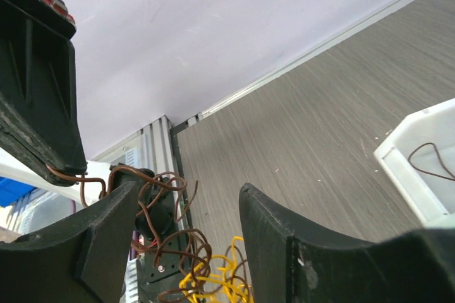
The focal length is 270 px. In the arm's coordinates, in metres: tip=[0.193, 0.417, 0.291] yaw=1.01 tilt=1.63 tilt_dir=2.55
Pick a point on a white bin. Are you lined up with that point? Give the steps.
White bin: pixel (432, 194)
Where the gripper would land if it went straight down: below the picture
Error right in the picture: about 0.171 m
Error up in the picture: about 0.076 m
Picture right, in the arm's axes = (cos(yaw), sin(yaw)) = (cos(1.01), sin(1.01)) = (0.532, 0.847)
Picture up, in the arm's axes = (-sin(yaw), cos(yaw)) = (-0.847, 0.532)
Move = error right * picture right + error up * picture up = 0.171 * (0.532, 0.847) + 0.076 * (-0.847, 0.532) = (0.027, 0.185) m
Goal = tip + move = (0.193, 0.417) + (0.027, 0.185) = (0.220, 0.602) m
Length of the move = sqrt(0.027^2 + 0.185^2) = 0.187 m
Lined up (within 0.02 m)? 0.187 >= 0.02, so no
